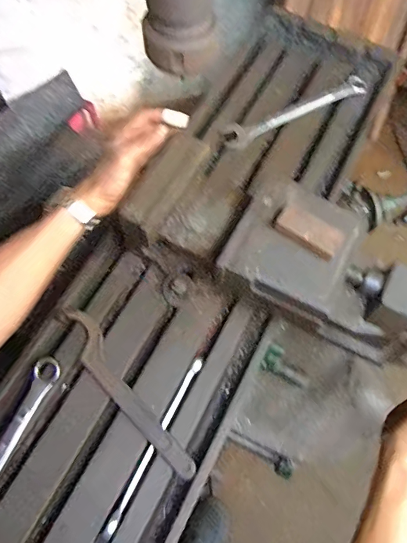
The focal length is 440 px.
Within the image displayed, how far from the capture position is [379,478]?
43.1 cm

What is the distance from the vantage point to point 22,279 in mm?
439

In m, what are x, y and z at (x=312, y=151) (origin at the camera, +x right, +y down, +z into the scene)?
(0.173, -0.190, 0.690)

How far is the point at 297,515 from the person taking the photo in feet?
4.291

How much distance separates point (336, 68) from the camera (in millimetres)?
772

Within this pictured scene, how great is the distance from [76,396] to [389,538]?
1.182ft

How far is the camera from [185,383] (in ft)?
1.731

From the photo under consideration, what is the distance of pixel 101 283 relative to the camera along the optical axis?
0.583 metres

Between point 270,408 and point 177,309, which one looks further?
point 270,408

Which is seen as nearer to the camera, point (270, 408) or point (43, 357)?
point (43, 357)

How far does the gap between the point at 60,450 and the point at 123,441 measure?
0.235ft

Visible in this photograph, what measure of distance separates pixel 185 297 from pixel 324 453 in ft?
3.396

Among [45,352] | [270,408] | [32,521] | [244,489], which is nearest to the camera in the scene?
[32,521]

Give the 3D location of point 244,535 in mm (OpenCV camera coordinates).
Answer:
(129, 841, 1363)

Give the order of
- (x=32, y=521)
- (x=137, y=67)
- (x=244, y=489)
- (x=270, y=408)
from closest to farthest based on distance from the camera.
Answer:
(x=32, y=521), (x=270, y=408), (x=244, y=489), (x=137, y=67)

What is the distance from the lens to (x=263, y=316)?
579 millimetres

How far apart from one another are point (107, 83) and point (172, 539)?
160.0 cm

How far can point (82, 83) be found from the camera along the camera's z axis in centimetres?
162.8

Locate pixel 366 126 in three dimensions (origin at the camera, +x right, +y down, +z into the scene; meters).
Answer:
(0.667, -0.594, 1.777)

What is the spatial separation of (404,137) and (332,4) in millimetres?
676

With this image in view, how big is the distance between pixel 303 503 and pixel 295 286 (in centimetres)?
111.4

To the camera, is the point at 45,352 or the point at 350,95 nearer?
the point at 45,352

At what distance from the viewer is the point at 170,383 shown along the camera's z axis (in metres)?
0.528
